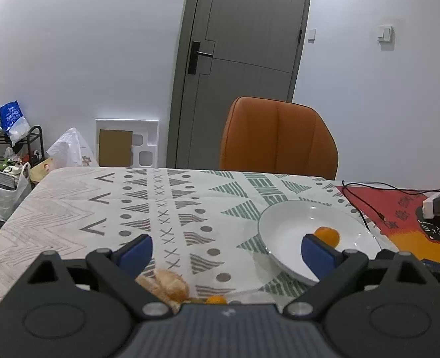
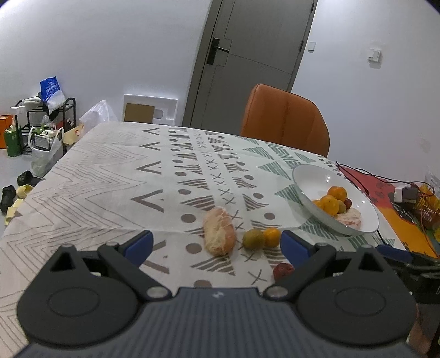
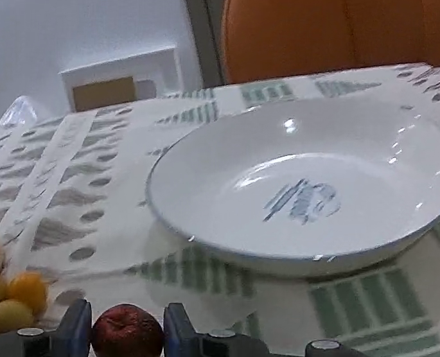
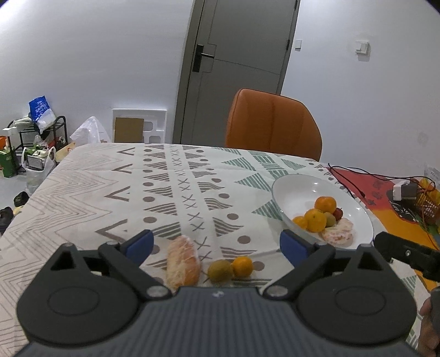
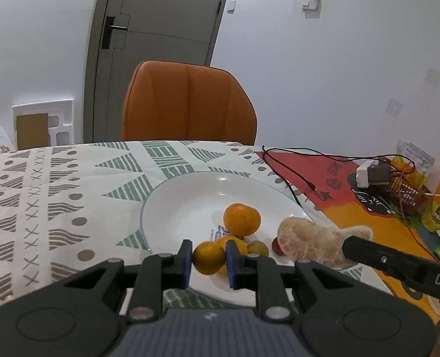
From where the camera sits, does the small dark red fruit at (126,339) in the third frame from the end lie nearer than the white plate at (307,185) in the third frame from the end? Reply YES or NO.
YES
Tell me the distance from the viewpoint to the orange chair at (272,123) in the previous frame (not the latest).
roughly 81.9 cm
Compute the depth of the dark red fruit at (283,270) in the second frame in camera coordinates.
roughly 19.8 cm
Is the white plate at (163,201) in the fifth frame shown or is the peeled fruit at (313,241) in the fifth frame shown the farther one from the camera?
the white plate
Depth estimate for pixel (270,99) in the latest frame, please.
roughly 116.1 cm
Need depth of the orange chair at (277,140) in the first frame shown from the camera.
roughly 86.8 cm
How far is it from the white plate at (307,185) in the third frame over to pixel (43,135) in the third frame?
roughly 35.6 cm
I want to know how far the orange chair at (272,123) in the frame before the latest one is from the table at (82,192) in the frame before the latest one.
roughly 75.1 cm
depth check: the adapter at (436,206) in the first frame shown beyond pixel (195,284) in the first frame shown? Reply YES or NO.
YES
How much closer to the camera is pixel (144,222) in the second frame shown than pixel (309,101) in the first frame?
133.1 cm
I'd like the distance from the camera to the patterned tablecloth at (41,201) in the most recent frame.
roughly 23.0 cm
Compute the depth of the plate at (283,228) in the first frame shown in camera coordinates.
roughly 38.8 cm
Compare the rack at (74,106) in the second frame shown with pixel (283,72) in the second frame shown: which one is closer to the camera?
the rack at (74,106) in the second frame shown
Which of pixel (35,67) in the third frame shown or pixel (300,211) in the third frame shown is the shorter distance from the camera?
pixel (300,211) in the third frame shown
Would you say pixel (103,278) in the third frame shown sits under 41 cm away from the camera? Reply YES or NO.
YES
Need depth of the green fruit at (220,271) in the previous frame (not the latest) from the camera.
roughly 20.4 cm
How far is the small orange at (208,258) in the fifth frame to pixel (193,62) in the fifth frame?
roughly 169.9 cm
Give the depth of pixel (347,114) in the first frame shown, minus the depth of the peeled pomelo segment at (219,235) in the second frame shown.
97.1 cm
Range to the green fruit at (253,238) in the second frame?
roughly 23.0 cm
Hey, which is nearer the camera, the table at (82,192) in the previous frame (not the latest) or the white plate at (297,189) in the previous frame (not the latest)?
the table
